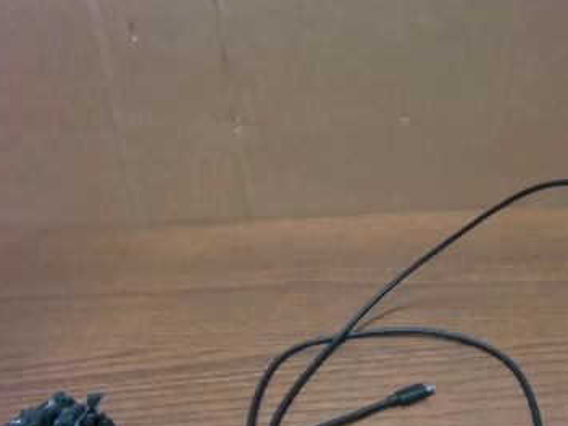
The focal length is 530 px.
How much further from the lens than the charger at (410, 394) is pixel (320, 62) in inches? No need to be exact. about 10 inches
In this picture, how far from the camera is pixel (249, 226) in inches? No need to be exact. about 25 inches
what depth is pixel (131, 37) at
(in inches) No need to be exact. about 24 inches
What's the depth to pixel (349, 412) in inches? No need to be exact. about 13 inches
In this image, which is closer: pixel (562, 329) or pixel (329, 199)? pixel (562, 329)
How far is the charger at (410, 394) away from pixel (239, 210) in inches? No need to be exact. about 15 inches
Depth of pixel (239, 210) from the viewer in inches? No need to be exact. about 26 inches
